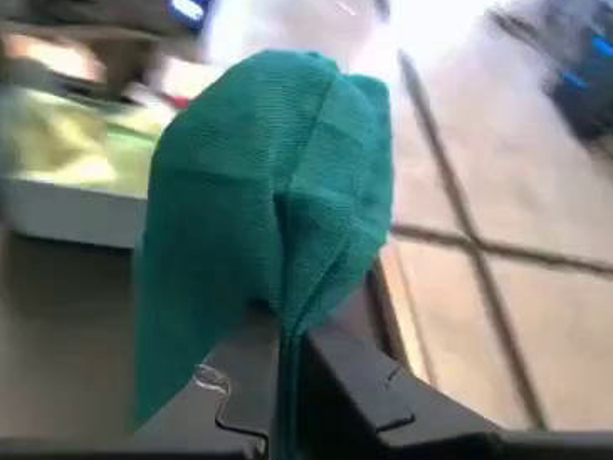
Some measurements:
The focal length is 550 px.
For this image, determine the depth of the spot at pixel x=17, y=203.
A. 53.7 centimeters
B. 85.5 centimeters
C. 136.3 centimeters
A
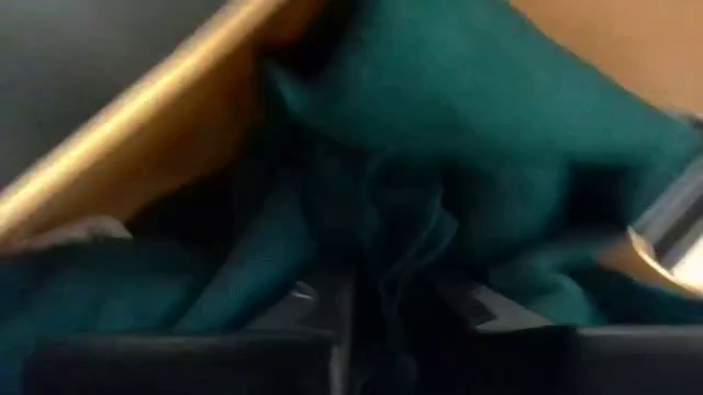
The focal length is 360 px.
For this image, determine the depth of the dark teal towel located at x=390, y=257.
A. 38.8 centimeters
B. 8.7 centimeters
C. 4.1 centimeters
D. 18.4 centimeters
B
